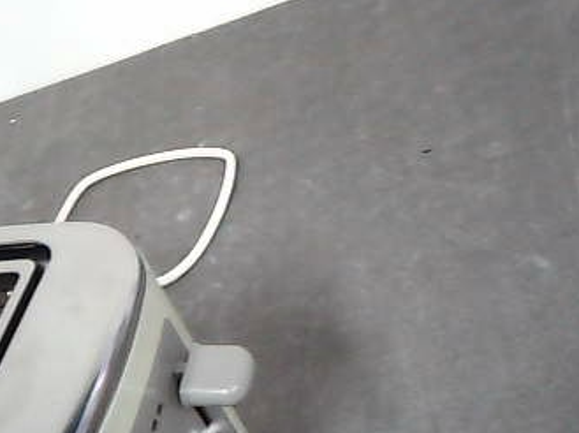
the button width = 0.029 m
